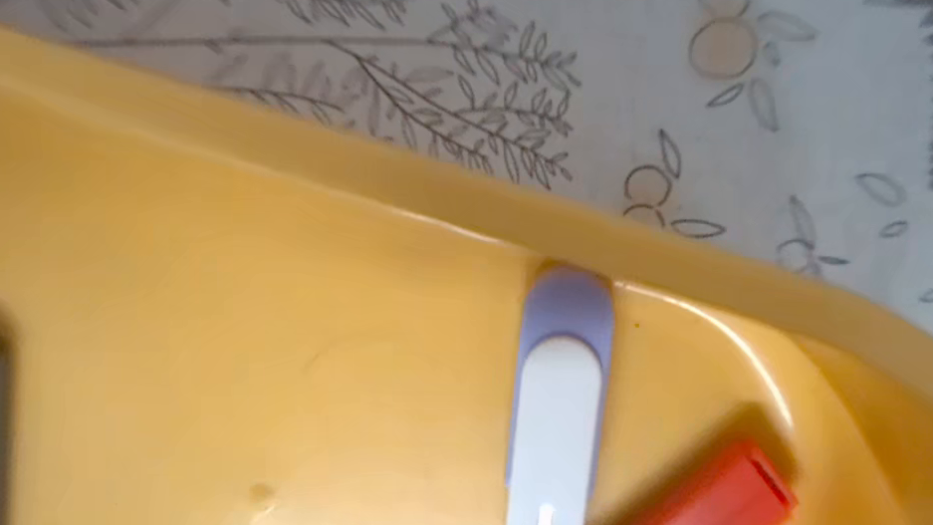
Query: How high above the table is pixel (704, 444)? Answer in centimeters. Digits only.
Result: 0.0
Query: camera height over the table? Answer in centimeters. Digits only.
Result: 13.6
